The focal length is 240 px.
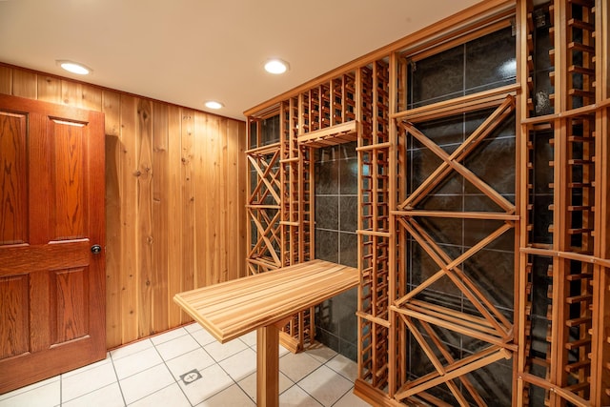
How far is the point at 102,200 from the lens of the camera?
7.25 ft

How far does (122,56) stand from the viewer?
1.82 meters

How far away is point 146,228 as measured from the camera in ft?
8.56

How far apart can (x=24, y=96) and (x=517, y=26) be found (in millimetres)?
3552

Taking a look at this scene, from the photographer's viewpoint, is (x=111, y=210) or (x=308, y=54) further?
(x=111, y=210)

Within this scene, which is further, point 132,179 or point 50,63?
point 132,179

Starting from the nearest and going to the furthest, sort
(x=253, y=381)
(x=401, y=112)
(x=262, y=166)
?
(x=401, y=112) → (x=253, y=381) → (x=262, y=166)

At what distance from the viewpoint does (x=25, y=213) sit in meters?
1.94

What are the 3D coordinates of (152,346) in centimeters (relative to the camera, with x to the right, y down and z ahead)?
(-159, 149, 250)

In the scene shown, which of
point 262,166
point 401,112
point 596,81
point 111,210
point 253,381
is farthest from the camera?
point 262,166

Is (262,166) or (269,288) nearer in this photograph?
(269,288)

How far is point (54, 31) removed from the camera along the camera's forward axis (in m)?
1.54

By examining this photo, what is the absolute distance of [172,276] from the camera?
2787 mm

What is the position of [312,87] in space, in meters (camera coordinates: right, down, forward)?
(0.07, -1.07, 2.22)

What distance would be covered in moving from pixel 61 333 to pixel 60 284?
419 mm

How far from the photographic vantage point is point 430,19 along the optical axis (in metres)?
1.45

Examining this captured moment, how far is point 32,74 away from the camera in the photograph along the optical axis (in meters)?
2.03

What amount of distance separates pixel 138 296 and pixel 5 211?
4.25ft

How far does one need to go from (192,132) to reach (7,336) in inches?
93.2

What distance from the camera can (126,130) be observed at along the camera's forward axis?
97.5 inches

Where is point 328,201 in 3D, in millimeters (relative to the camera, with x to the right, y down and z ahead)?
(235, -19, 2426)

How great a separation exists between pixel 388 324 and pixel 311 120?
1.79 meters

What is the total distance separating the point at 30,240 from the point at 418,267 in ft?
10.1
